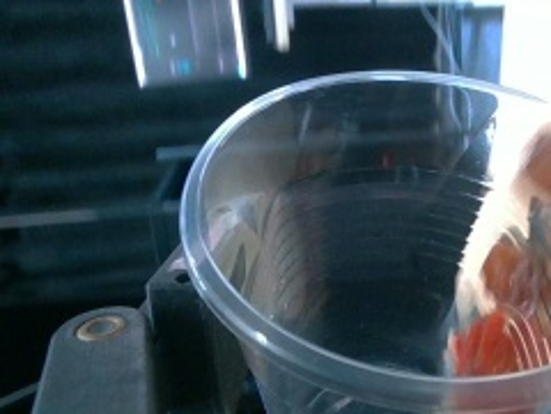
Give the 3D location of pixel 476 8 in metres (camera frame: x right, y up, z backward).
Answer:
(0.725, 0.721, -1.717)

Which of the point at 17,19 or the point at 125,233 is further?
the point at 125,233

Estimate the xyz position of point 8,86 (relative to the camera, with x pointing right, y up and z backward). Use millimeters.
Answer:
(-1002, 459, -2095)

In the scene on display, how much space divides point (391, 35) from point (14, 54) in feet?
4.71

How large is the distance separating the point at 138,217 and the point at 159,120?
0.43 metres

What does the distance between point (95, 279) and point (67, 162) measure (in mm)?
530

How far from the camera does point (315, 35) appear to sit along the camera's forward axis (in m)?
1.99

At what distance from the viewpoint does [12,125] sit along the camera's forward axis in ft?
7.04

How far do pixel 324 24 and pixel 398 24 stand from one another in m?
0.29

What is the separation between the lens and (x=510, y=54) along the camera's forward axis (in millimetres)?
432

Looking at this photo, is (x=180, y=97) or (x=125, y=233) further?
(x=125, y=233)

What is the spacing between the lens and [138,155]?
212.1 centimetres

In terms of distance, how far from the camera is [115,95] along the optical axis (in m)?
2.05

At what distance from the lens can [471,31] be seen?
176.4 centimetres

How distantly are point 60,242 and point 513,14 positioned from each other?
7.238ft

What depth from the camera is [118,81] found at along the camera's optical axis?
6.646ft

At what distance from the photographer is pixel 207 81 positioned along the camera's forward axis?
1.89 meters

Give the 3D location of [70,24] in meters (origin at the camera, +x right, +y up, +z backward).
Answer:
(-0.738, 0.669, -1.983)

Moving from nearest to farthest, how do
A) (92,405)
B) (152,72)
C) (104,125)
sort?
(92,405) → (152,72) → (104,125)

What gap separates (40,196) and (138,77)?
0.72 metres

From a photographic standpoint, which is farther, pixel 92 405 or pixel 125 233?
pixel 125 233

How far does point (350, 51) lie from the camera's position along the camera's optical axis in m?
2.01

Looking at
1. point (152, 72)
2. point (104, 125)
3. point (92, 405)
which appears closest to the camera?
point (92, 405)
